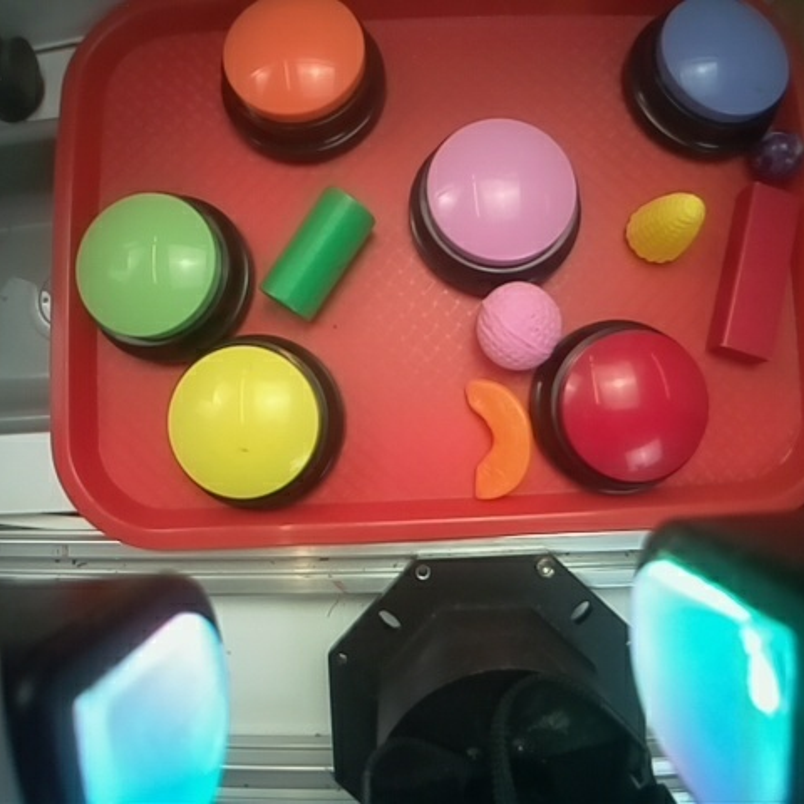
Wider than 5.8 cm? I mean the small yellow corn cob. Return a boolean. False
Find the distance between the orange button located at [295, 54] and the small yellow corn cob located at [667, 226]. 20.0 cm.
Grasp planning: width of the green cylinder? 3.0 cm.
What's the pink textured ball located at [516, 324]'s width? 4.1 cm.
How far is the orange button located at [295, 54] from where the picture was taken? 26.0 cm.
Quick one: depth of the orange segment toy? 27.9 cm.
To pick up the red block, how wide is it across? 3.2 cm.
